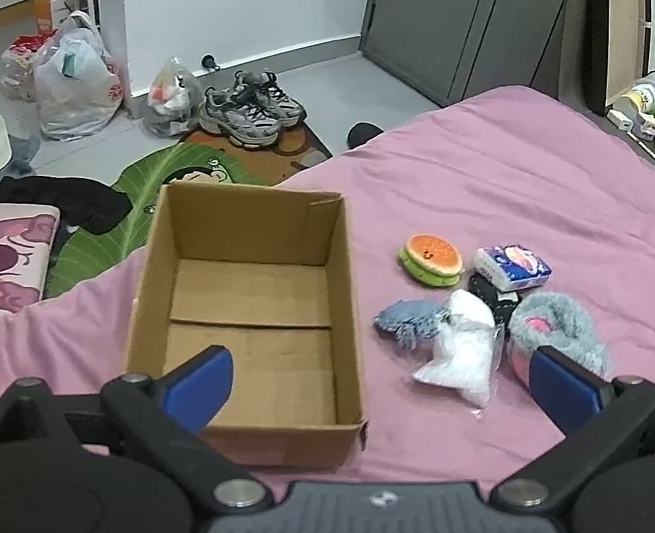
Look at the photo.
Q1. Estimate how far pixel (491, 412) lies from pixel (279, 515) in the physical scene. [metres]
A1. 0.37 m

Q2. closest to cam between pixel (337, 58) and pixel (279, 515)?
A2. pixel (279, 515)

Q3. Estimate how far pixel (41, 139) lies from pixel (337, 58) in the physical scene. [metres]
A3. 1.08 m

